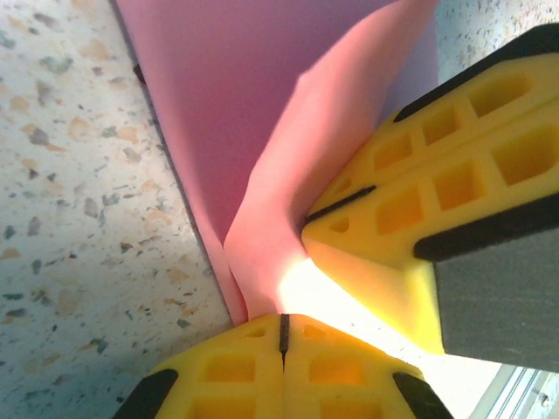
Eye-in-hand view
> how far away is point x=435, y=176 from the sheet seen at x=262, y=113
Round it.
Roughly 4 centimeters
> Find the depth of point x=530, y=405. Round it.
Roughly 28 centimeters
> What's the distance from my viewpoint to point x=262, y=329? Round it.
Roughly 8 centimeters
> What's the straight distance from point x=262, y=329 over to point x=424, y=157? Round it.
Roughly 5 centimeters
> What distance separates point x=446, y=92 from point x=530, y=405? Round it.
Roughly 33 centimeters
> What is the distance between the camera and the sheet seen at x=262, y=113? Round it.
Roughly 8 centimeters
